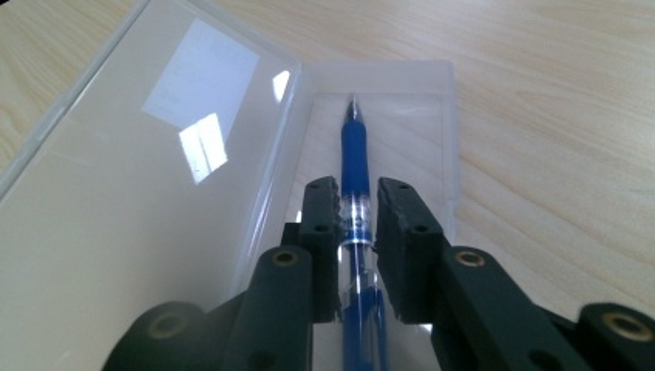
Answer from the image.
Operator: Which sits further from the lens, the blue pen @ column 356, row 164 or the spot at column 118, row 309? Answer in a sentence.
Robot: Of the spot at column 118, row 309 and the blue pen @ column 356, row 164, the camera is farther from the blue pen @ column 356, row 164.
Operator: What's the distance to the spot at column 85, row 153 from the camera position in cm? Round it. Answer in a sentence.
Robot: The range from the camera to the spot at column 85, row 153 is 10 cm.
Operator: How far back from the lens is the spot at column 501, row 96 in cm? Round it. Answer in a sentence.
Robot: The scene depth at the spot at column 501, row 96 is 16 cm.
Operator: From this vantage point, how far off is the case @ column 156, row 155 in cm? Round it. Answer in a sentence.
Robot: The camera sees the case @ column 156, row 155 at a depth of 12 cm.
Operator: Camera distance of the spot at column 161, row 31 in cm? Round it. Answer in a sentence.
Robot: The estimated depth of the spot at column 161, row 31 from the camera is 13 cm.
